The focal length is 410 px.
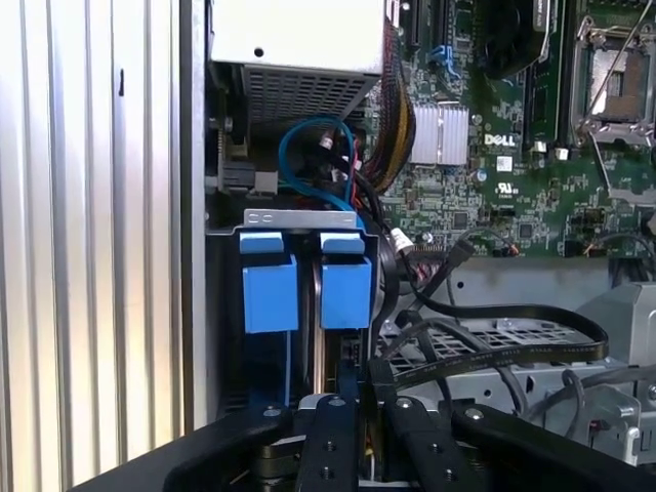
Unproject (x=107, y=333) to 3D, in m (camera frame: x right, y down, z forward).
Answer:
(-0.163, 0.061, 0.295)

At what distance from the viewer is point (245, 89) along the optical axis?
0.165 metres

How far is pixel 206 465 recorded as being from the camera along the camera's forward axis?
8.9 centimetres

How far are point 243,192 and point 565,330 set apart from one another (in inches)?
11.43

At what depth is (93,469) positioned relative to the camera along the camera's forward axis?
0.988 feet

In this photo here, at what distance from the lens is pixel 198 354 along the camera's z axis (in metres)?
0.143

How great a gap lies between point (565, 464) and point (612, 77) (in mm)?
353

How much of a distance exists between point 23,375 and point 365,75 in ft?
1.017

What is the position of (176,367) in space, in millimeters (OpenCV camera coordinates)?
(-116, 89, 307)

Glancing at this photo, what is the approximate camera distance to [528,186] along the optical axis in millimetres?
322

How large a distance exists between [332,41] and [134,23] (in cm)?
21.4

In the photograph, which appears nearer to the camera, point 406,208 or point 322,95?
point 322,95

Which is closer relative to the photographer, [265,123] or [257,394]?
[265,123]

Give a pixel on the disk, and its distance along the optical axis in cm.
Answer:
[345,291], 16.2 cm

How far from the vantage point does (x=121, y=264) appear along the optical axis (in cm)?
29.3

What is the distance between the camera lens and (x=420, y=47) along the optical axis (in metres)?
0.296

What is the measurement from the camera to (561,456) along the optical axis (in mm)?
85

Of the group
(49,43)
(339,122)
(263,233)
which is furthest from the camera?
(49,43)
